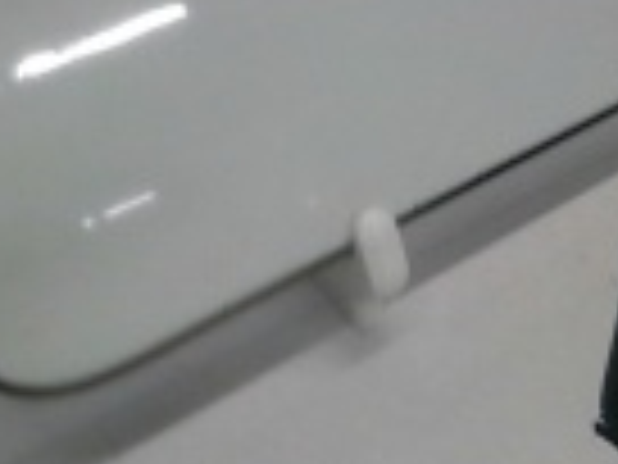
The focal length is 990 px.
how far is point column 515, row 179 from point column 2, row 311 in real life
Report lengths in cm.
My estimate is 17.8 centimeters.

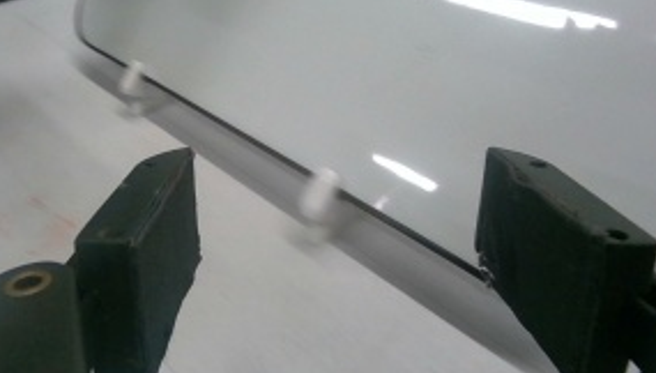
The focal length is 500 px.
how far is point column 309, row 164 from point column 281, row 26 in real life
Report lengths in cm.
My estimate is 7.3 centimeters.

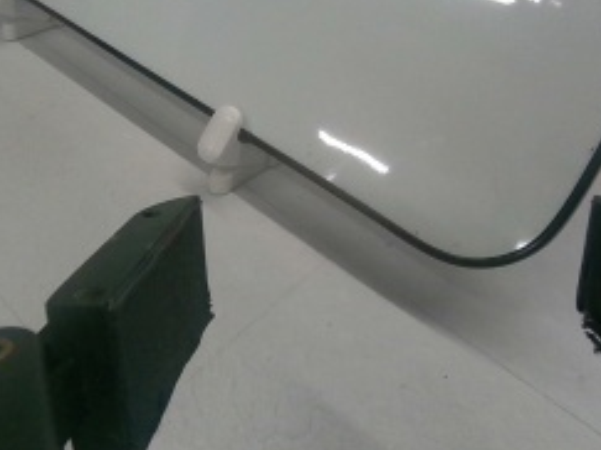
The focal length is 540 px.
how far is point column 122, row 364 from point column 154, row 268 in real life
Report lengths in cm.
My estimate is 1.4 centimeters.

